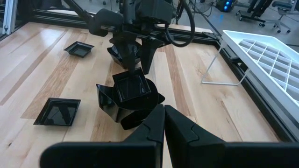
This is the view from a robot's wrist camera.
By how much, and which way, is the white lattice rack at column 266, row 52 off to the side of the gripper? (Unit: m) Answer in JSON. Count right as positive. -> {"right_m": 0.234}
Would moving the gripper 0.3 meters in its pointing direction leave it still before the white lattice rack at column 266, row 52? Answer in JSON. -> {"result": false}
